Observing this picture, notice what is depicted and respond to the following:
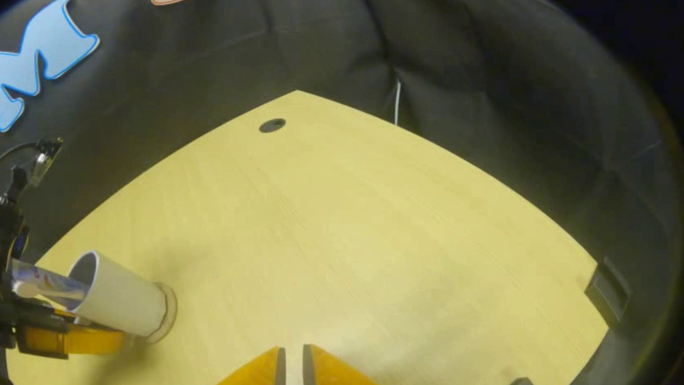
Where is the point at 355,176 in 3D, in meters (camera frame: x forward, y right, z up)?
(0.358, 0.018, 0.025)

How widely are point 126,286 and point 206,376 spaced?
0.128m

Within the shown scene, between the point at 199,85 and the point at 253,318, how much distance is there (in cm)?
53.1

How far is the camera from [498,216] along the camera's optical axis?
0.280 metres

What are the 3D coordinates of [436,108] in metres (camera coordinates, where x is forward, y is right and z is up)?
(0.655, 0.253, 0.258)

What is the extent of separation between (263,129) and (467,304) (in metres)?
0.474

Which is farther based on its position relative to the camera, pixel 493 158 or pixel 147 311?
pixel 493 158

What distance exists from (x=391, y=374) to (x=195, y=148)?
0.570 m

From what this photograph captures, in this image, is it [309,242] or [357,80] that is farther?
[357,80]

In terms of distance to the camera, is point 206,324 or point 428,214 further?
point 428,214

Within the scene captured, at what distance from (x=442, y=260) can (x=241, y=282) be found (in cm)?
21.1

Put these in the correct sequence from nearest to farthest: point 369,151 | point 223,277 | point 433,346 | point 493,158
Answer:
point 433,346 < point 223,277 < point 369,151 < point 493,158

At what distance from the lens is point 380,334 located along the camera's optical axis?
20.2 centimetres

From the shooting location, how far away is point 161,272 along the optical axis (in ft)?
0.914

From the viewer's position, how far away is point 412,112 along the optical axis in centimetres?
72.5

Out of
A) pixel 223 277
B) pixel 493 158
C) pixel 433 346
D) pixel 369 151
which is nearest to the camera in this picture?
pixel 433 346

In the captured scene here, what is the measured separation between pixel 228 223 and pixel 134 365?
243 millimetres

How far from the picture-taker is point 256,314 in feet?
0.744

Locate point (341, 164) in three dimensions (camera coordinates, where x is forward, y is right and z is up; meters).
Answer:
(0.380, 0.000, 0.045)

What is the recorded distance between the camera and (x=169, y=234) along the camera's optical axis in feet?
1.087

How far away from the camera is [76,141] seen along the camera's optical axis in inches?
13.99

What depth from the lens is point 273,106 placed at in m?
0.595

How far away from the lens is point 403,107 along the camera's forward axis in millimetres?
748
